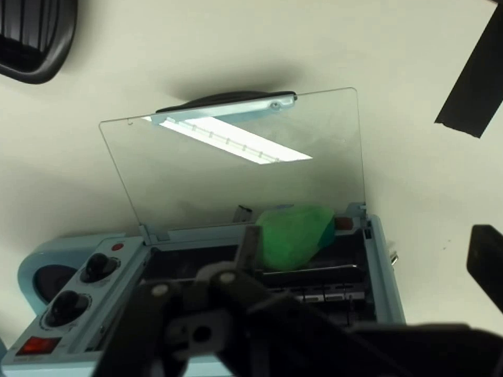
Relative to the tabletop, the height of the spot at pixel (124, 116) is 0.0 cm.
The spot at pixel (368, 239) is 6.7 cm above the tabletop.
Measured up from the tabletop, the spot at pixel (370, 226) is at 4.9 cm.
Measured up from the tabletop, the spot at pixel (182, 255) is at 4.4 cm.
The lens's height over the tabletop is 38.0 cm.
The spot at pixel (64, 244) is 1.7 cm above the tabletop.
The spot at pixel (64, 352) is 19.1 cm above the tabletop.
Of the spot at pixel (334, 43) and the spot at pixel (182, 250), the spot at pixel (182, 250) is higher.
